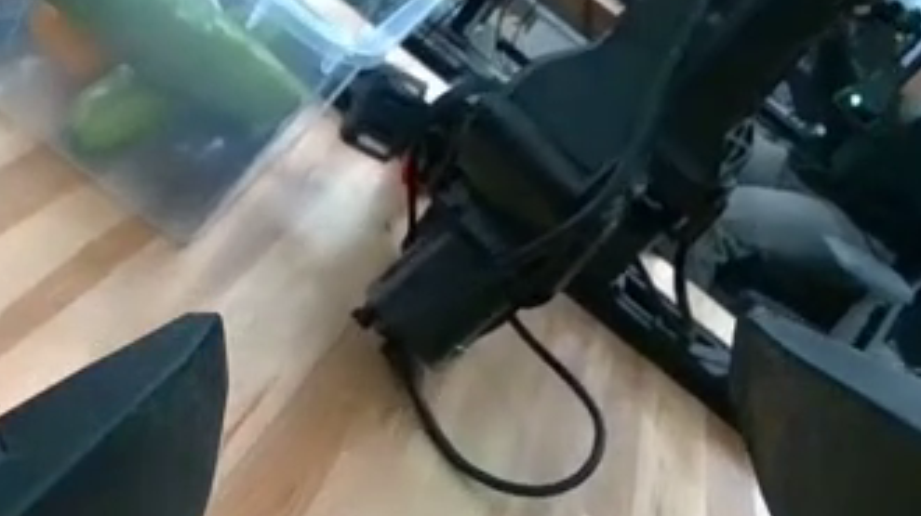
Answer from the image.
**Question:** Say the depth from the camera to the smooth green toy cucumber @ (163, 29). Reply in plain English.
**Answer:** Somewhere near 0.400 metres.

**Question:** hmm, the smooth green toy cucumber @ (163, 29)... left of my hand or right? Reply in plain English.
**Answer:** Going by the photo, left.

